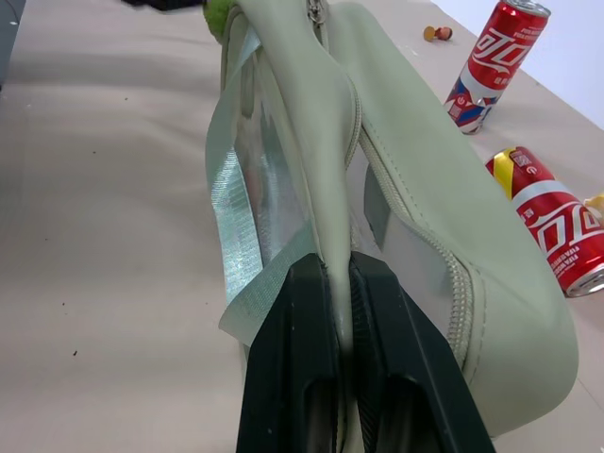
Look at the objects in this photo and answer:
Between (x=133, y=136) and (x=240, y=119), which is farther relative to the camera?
(x=133, y=136)

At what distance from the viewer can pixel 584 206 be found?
11.80 inches

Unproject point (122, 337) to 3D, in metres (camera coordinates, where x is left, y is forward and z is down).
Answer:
(0.101, 0.213, 0.064)

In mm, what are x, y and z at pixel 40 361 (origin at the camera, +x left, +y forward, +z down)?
(137, 196, 72)

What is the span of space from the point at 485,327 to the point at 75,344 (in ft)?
0.693

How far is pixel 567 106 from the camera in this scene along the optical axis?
0.553 meters

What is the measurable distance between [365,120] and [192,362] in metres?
0.164

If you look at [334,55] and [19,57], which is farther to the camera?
[19,57]

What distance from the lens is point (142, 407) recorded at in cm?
19.0

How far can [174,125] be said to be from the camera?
14.11 inches

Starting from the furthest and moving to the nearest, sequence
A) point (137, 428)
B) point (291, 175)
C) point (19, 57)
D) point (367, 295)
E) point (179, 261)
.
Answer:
point (19, 57) > point (179, 261) > point (137, 428) > point (291, 175) > point (367, 295)

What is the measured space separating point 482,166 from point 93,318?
0.218 meters

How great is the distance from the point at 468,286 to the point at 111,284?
21.9cm

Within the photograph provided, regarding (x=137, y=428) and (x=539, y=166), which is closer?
(x=137, y=428)

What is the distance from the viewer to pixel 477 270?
8.8 cm

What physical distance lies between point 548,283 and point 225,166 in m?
0.164

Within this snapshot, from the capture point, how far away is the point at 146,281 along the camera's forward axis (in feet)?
0.789

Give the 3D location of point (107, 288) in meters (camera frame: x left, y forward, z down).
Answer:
(0.120, 0.233, 0.039)

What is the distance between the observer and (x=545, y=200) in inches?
12.12

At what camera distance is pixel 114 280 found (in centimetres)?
23.7

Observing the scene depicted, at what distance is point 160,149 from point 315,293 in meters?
0.301

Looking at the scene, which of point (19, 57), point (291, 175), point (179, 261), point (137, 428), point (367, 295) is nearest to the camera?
point (367, 295)

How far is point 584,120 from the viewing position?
1.750 feet
